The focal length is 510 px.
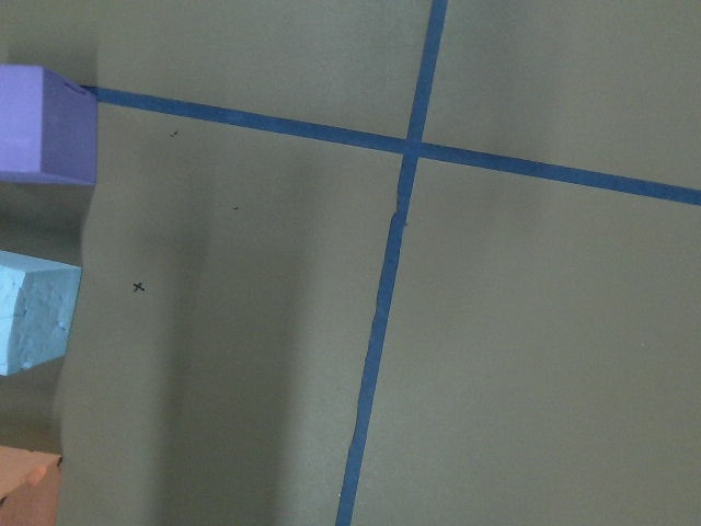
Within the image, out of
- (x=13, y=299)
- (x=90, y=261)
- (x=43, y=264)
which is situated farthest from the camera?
(x=90, y=261)

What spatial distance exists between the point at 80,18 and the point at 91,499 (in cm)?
32.6

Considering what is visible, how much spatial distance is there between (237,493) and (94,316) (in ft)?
0.510

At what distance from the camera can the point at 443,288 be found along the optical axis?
34.2cm

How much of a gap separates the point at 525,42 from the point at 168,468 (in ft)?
1.229

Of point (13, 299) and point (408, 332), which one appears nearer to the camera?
point (13, 299)

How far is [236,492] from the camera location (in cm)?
34.7

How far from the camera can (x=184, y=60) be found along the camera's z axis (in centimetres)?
33.7

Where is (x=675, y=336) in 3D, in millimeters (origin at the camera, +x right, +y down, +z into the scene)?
(219, 51, 342)

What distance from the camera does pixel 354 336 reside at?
1.126ft

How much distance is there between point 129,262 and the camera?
1.124 feet

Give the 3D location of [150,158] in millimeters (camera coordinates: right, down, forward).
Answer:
(-135, -69, 340)

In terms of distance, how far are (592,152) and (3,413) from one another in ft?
1.434

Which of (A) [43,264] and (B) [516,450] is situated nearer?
(A) [43,264]

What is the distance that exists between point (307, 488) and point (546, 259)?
225mm

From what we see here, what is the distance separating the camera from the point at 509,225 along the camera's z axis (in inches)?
13.38

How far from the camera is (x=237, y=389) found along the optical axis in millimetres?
345

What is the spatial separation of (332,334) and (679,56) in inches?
11.69

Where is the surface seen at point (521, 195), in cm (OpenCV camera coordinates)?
(11.4, -4.4, 33.9)

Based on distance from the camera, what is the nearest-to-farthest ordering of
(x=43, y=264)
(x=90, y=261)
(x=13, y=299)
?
(x=13, y=299), (x=43, y=264), (x=90, y=261)

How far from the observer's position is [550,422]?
34.4cm

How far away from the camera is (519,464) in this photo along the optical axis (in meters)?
0.345
